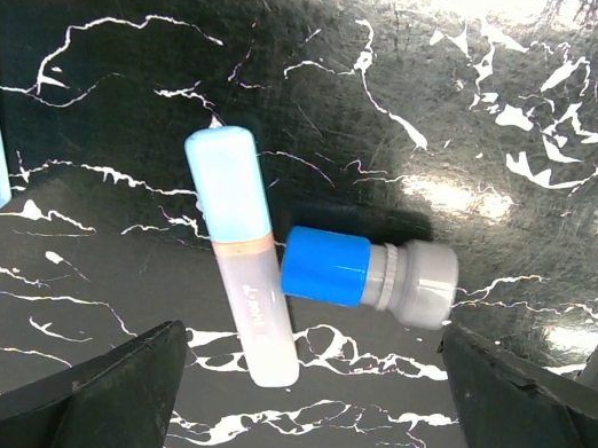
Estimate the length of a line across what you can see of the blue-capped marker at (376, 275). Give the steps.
Physical span: about 6.5 cm
Opposite edges: (284, 259), (455, 290)
Apparent span = sqrt((455 - 284)^2 + (290 - 259)^2) = 174 px
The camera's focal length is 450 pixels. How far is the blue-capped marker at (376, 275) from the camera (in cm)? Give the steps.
Distance from the camera = focal length * physical span / apparent span = 450 * 6.5 / 174 = 16.8 cm
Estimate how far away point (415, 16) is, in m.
0.149
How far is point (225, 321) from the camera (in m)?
0.206
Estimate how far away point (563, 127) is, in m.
0.169
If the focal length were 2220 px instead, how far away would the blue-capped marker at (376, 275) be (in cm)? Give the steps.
Distance from the camera = focal length * physical span / apparent span = 2220 * 6.5 / 174 = 82.9 cm
